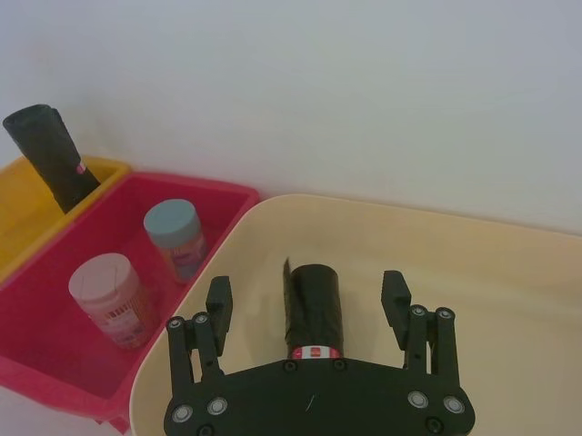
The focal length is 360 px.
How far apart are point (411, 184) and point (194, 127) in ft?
0.78

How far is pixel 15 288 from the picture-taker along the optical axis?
0.32 meters

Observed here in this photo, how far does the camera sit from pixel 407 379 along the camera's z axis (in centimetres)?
10.4

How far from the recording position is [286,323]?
1.013 ft

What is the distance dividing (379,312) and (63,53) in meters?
0.44

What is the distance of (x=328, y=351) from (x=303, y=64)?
23.1 centimetres

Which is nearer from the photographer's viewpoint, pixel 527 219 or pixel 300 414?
pixel 300 414

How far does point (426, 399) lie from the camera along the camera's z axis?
0.10 m

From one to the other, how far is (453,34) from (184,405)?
259 mm

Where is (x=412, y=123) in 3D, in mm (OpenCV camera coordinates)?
(97, -76, 288)

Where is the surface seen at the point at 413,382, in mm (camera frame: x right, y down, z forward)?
(35, 48, 103)

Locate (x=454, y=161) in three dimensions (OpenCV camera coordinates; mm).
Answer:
(134, -47, 295)

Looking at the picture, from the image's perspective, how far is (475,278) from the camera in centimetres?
33.4

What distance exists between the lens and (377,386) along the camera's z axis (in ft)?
0.34

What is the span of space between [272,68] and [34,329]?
0.33 m

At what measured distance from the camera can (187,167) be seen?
1.434ft

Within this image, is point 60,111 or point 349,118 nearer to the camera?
point 349,118

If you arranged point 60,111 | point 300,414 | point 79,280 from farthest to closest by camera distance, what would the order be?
point 60,111 → point 79,280 → point 300,414

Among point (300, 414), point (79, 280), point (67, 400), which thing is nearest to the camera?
point (300, 414)

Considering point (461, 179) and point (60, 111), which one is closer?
point (461, 179)

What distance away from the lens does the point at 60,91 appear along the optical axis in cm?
44.4

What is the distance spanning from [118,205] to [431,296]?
357mm

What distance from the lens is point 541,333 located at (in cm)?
29.6
